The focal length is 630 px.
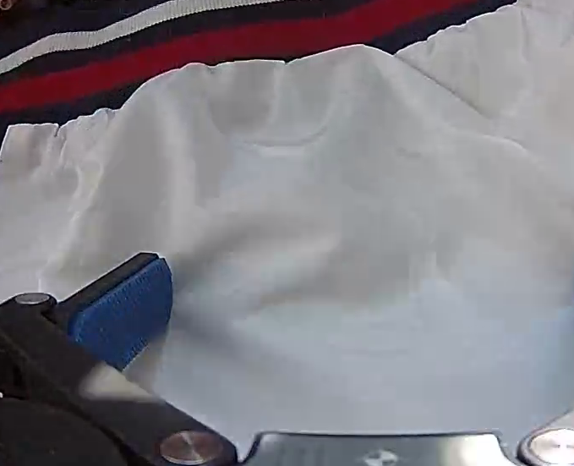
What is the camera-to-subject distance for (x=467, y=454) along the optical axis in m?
0.07

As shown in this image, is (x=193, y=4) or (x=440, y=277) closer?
(x=440, y=277)

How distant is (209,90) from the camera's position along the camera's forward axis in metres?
0.17

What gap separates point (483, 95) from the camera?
0.16 metres

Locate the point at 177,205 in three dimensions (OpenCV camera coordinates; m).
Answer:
(-0.027, -0.006, 0.152)

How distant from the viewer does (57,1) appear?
0.941ft

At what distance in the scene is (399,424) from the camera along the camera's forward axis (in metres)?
0.12

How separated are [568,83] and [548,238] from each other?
1.83 inches

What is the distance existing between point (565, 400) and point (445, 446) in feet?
0.19

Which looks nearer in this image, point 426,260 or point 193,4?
point 426,260

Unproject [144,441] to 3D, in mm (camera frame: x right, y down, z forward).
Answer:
(-17, 25, 70)

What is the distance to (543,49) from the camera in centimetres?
16.1

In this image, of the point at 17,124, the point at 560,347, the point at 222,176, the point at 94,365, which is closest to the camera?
the point at 94,365

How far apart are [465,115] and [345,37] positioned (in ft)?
0.15

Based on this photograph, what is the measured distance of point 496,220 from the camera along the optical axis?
0.14 metres

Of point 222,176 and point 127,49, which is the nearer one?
point 222,176

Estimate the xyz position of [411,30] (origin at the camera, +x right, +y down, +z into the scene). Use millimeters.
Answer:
(37, -60, 178)

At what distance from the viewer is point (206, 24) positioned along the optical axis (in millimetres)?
190

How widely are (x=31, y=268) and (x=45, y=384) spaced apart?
79 mm

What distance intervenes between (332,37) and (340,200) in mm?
60

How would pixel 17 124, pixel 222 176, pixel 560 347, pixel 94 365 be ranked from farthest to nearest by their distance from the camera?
pixel 17 124 → pixel 222 176 → pixel 560 347 → pixel 94 365

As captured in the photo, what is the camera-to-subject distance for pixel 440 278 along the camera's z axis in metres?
0.14
